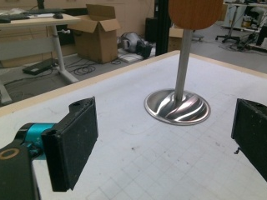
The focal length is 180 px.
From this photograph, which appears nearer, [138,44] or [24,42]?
[24,42]

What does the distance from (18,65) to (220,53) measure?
2.953m

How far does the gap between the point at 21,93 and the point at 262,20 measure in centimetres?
518.6

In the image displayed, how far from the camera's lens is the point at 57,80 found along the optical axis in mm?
1980

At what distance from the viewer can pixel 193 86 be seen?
49.2 cm

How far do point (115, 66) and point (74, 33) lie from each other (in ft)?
2.438

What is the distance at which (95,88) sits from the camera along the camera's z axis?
48.0 centimetres

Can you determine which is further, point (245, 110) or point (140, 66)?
point (140, 66)

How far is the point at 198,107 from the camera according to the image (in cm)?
39.2

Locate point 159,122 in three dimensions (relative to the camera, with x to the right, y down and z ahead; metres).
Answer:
(0.051, 0.044, 0.360)

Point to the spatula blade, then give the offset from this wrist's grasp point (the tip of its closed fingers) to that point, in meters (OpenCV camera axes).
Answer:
[195, 12], offset (0.073, -0.135, 0.144)

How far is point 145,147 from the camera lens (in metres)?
0.303

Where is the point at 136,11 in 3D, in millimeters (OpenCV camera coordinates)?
(56, -1564, 3181)

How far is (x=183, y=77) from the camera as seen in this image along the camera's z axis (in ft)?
1.203

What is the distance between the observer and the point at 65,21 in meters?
1.456

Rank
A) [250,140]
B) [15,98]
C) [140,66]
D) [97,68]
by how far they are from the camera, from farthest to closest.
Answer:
[97,68] > [15,98] > [140,66] > [250,140]

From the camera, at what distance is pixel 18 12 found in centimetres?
151.6

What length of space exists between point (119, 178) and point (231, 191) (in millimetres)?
152
